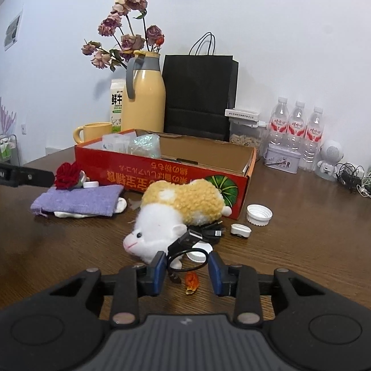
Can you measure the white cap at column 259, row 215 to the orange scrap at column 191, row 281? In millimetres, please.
approximately 166 mm
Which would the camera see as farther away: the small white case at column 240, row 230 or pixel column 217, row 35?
pixel column 217, row 35
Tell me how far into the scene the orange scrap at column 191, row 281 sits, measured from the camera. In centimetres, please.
approximately 19 cm
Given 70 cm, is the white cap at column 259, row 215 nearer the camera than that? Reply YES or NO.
YES
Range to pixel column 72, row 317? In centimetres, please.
approximately 5 cm
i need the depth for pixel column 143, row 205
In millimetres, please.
approximately 251 mm
